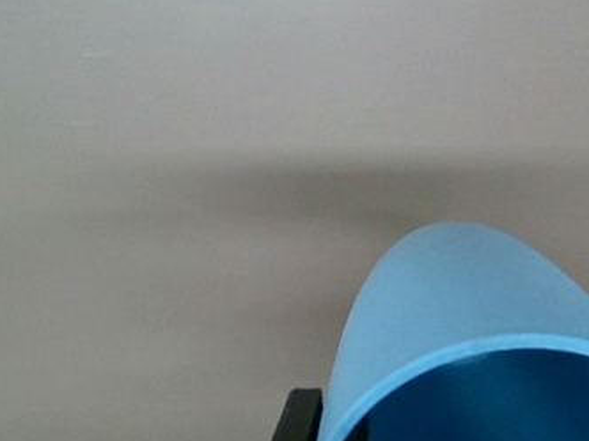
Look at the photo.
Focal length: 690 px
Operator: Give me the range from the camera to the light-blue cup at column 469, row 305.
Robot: 137 millimetres or so.
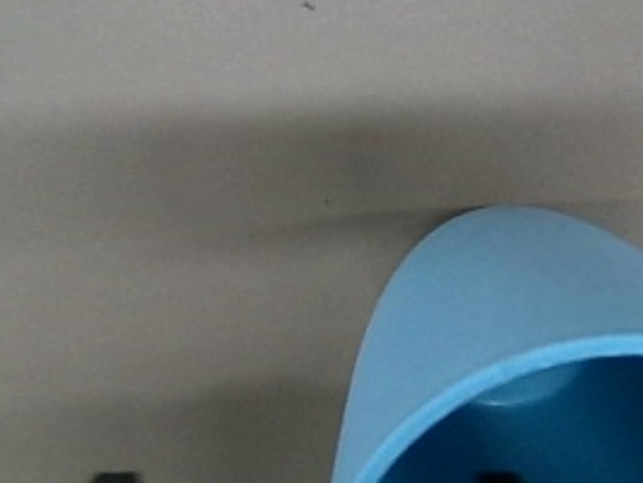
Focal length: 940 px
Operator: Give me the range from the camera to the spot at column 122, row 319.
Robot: 227 millimetres or so.
